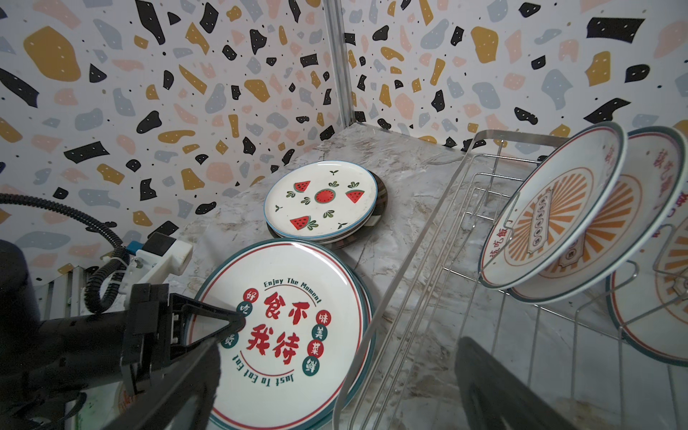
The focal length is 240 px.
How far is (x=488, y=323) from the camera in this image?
277mm

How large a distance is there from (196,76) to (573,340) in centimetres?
70.3

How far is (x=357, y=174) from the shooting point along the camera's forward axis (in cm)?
47.3

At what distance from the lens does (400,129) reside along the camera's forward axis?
66.4cm

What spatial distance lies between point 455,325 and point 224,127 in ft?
1.905

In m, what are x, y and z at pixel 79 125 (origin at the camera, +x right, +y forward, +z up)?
(-0.442, 0.410, 0.140)

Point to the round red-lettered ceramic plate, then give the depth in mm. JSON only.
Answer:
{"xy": [283, 335], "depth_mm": 293}

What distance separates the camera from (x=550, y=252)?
0.208 metres

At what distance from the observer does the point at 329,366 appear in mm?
262

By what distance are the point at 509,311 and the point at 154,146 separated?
65.3cm

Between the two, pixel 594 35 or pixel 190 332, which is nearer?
pixel 190 332

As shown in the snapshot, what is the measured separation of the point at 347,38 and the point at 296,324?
65.8 cm

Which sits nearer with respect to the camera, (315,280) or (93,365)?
(93,365)

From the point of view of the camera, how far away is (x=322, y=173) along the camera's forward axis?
19.76 inches

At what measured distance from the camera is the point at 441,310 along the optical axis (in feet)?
0.970

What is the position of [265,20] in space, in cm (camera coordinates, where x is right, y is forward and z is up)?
(-16.3, 53.4, 40.1)

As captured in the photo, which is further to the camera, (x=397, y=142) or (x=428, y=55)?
(x=397, y=142)

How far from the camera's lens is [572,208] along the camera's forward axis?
0.706 ft
